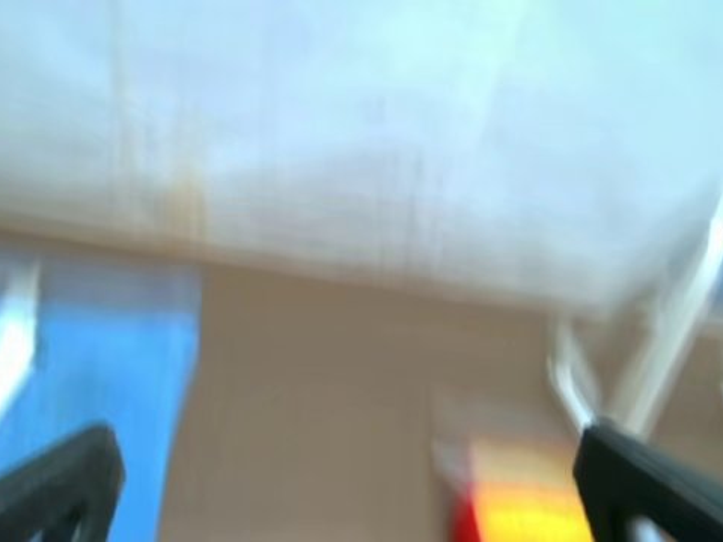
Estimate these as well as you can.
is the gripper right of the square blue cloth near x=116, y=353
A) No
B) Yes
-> B
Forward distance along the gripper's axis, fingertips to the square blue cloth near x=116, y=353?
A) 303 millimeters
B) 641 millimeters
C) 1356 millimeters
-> A
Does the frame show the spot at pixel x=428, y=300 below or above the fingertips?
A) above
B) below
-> A
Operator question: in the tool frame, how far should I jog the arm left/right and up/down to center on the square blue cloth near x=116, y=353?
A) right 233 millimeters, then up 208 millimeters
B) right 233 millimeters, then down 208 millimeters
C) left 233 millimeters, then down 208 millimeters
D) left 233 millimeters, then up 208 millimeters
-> C
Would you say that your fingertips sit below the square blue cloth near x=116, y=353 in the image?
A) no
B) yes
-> B
